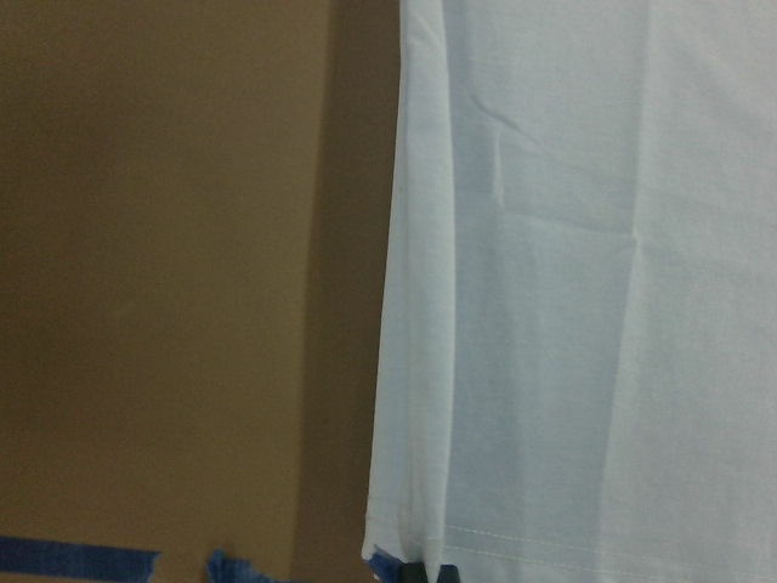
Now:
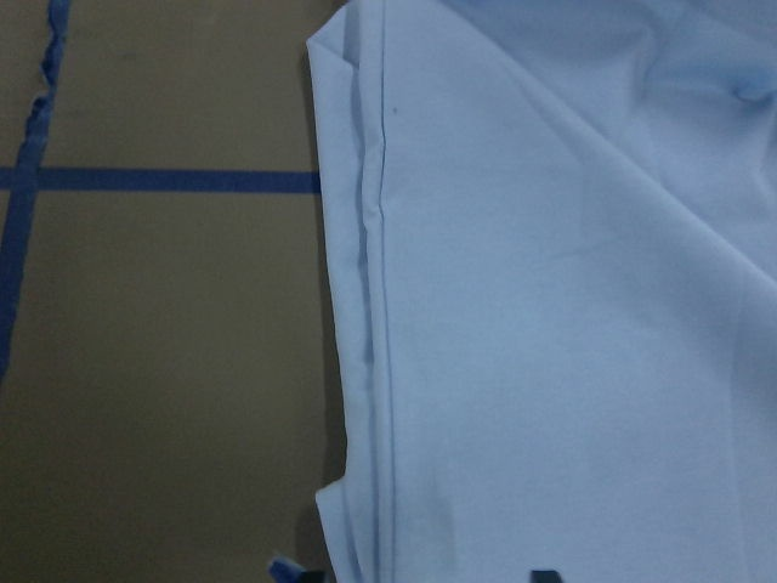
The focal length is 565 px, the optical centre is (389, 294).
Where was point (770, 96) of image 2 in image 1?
out of view
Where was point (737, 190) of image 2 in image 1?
out of view
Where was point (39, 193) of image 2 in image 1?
out of view
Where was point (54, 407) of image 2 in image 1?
out of view
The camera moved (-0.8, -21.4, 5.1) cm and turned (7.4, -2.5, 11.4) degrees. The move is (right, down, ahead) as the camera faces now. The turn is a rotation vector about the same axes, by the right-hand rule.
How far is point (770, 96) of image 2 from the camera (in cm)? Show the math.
Same point in image 1: out of view, so can't triangulate
Depth: about 27.0 cm
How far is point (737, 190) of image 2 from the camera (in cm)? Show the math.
Same point in image 1: out of view, so can't triangulate
Depth: about 25.1 cm
